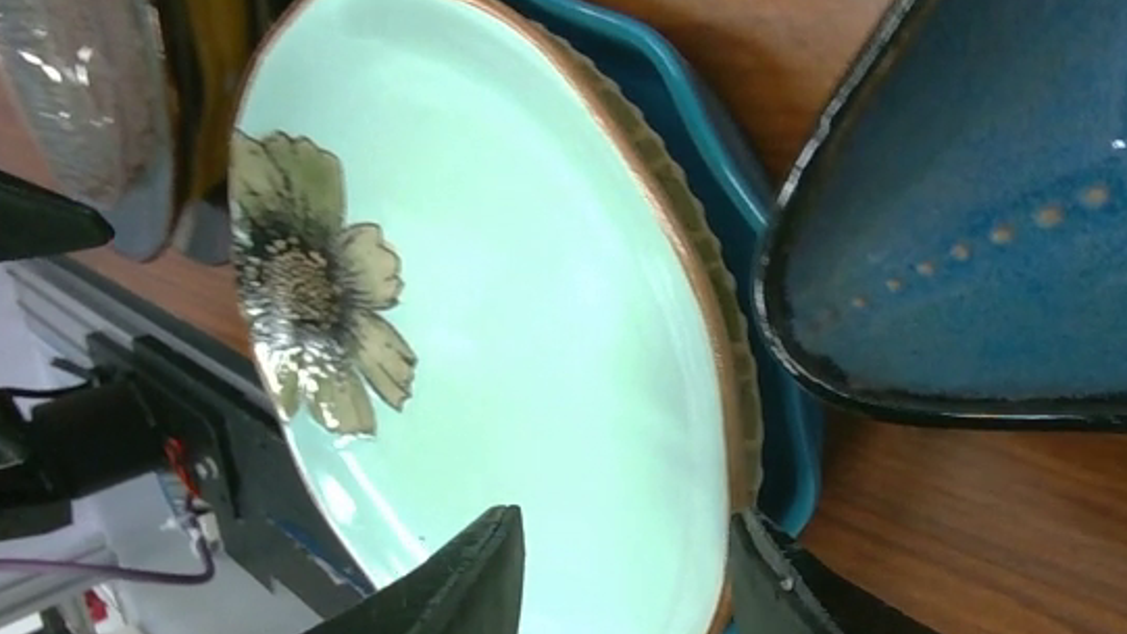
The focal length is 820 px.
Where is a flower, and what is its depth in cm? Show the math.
Position in the image: (315, 276)
Edge pixels: (298, 139), (343, 432)
Apparent size = √((343 − 298)² + (432 − 139)²) = 296 px
True size ≈ 9.7 cm
Depth = focal length × true size / apparent size = 820 × 9.7 / 296 = 26.9 cm
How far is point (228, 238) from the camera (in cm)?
33.0
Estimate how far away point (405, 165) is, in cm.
20.9
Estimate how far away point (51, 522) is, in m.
0.47
